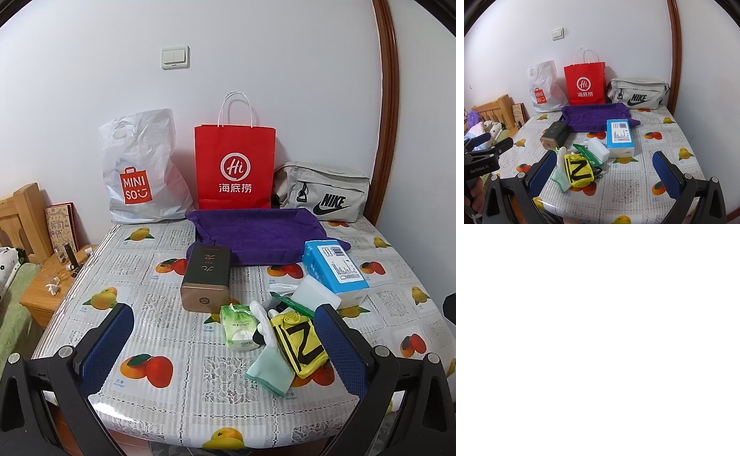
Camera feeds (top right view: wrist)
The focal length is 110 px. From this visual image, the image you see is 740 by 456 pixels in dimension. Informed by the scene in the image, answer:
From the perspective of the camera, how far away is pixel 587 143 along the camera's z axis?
42.5cm

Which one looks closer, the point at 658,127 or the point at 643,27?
the point at 658,127

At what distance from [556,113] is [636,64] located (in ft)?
1.995

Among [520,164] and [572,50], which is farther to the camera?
[572,50]

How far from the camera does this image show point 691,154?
0.315 meters

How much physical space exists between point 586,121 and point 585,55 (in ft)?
1.444

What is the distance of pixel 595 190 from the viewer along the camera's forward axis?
0.260 meters

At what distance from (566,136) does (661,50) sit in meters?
0.780

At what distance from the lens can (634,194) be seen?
236 mm

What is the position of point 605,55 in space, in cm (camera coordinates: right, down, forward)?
(2.2, -36.8, 67.0)

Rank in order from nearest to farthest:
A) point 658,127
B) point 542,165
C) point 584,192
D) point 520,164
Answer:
point 542,165
point 584,192
point 520,164
point 658,127

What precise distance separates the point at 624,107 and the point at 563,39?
61.2 cm

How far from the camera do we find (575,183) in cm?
25.5

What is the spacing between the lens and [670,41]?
0.562 metres

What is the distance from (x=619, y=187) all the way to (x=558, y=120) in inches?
16.58

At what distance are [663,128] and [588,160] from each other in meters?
0.381

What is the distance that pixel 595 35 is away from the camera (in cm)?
61.0

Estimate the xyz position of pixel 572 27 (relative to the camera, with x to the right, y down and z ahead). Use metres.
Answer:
(-0.200, -0.572, 0.585)

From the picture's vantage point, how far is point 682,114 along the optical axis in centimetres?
62.6

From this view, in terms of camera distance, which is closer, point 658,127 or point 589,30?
point 658,127

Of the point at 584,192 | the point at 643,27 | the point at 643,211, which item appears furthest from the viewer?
the point at 643,27

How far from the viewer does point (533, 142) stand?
1.463ft

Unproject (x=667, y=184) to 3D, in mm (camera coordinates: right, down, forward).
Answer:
(54, 59, 66)
